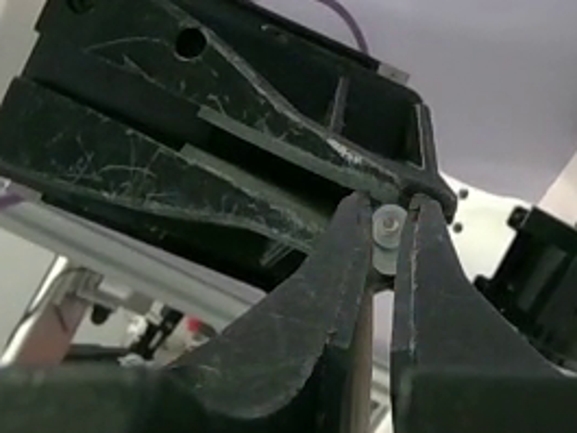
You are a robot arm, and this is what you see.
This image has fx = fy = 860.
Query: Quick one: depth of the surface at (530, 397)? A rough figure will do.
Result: 3 centimetres
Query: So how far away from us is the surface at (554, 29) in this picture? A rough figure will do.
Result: 73 centimetres
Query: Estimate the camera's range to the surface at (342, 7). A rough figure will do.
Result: 72 centimetres
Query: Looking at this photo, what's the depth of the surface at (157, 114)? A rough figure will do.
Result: 21 centimetres
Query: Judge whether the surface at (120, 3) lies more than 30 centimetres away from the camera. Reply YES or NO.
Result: NO
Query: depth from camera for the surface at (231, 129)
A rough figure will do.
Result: 19 centimetres
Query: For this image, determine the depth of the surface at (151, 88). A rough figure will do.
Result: 21 centimetres
